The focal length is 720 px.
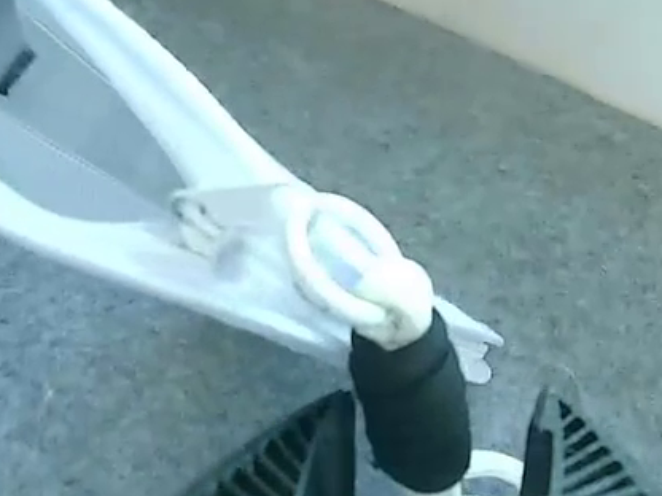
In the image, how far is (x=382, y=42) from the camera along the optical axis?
0.535m

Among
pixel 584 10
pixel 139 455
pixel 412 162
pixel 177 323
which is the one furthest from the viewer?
pixel 584 10

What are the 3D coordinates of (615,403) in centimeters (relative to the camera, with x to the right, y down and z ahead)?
(11.4, 6.2, 27.7)

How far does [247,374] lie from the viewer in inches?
11.14

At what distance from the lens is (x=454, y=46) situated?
0.536 meters

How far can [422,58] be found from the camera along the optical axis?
0.519 m

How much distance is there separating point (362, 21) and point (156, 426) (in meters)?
0.393

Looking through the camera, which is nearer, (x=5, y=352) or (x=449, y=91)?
(x=5, y=352)

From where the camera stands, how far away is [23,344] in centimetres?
29.3

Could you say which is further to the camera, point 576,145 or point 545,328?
point 576,145

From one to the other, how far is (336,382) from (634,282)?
158 mm

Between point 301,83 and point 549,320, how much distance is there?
0.247 metres

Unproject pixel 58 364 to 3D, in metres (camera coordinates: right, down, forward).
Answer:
(-0.103, 0.045, 0.285)

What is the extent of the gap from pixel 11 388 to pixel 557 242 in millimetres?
252

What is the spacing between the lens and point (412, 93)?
47.6cm

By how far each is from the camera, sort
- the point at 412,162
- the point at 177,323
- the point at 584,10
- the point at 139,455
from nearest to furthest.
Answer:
the point at 139,455 → the point at 177,323 → the point at 412,162 → the point at 584,10

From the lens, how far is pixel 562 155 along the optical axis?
16.63 inches

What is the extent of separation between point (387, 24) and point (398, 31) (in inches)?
0.58

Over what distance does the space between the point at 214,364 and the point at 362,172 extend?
15.7 centimetres

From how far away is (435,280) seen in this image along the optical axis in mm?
331

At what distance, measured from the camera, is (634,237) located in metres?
0.362

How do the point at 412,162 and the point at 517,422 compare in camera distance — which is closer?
the point at 517,422

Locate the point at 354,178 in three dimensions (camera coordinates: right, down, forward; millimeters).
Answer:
(13, -38, 396)
